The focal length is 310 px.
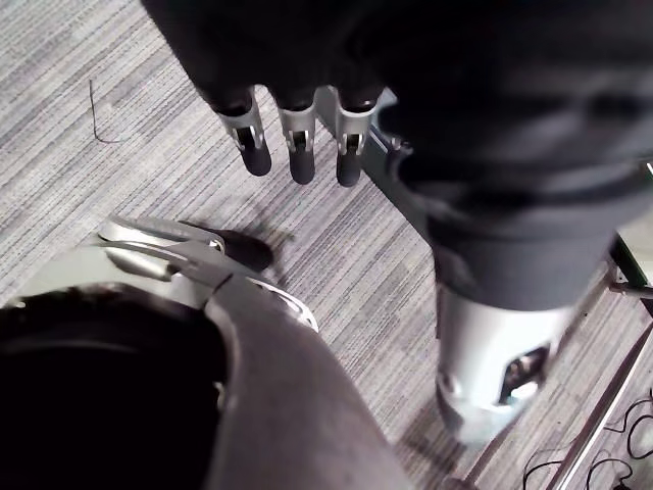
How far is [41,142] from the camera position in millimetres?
475

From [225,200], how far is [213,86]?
1.584ft

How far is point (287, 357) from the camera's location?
0.106 metres

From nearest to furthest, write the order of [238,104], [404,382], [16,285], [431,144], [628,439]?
[431,144] → [238,104] → [16,285] → [404,382] → [628,439]

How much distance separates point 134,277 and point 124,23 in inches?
21.73

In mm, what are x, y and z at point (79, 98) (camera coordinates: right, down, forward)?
(-406, -245, 486)

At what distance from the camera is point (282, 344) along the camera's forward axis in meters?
0.114

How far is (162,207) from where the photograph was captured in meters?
0.524

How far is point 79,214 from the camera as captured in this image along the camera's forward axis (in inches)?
19.41

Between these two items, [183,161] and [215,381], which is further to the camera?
[183,161]

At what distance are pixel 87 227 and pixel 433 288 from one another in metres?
0.641

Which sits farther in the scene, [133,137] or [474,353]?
[133,137]

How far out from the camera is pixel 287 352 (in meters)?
0.109

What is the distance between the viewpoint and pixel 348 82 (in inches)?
3.24

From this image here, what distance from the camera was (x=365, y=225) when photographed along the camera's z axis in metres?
0.617

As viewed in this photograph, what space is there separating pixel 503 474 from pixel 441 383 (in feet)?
2.818

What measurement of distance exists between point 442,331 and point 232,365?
68mm

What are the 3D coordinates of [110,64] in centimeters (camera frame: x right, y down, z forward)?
(-36.2, -30.3, 49.4)

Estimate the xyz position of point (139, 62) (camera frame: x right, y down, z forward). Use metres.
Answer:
(-0.322, -0.312, 0.505)

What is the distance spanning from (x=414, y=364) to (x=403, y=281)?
182 millimetres

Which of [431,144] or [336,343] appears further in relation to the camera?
[336,343]

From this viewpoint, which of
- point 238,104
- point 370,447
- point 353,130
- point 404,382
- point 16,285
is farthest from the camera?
point 404,382

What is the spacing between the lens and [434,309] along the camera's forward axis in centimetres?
66.4
